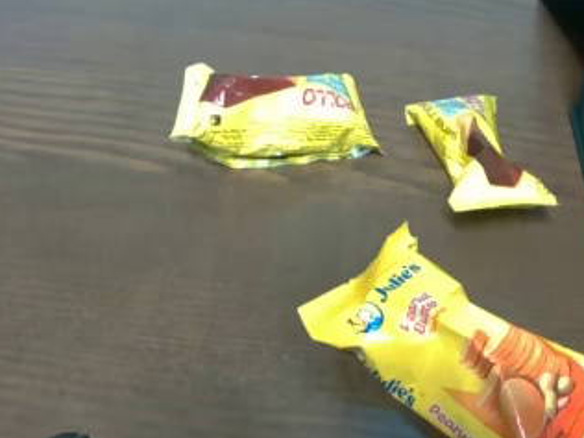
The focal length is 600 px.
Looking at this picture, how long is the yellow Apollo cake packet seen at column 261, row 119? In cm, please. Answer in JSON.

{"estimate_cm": 9.5}

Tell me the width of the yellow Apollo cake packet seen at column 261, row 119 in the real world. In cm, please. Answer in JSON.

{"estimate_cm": 4.6}

